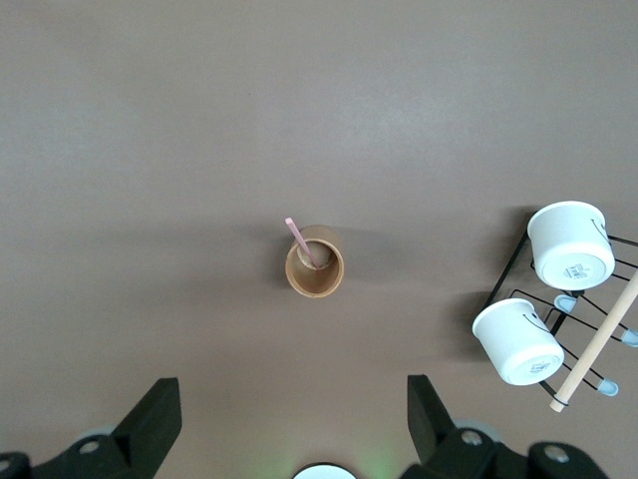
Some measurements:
the chopstick seen at (302,242) forward offset from the gripper tips along the gripper's pointing direction (m) = 0.36
end effector tip to the brown tube seen at (312,270) distance (m) = 0.45
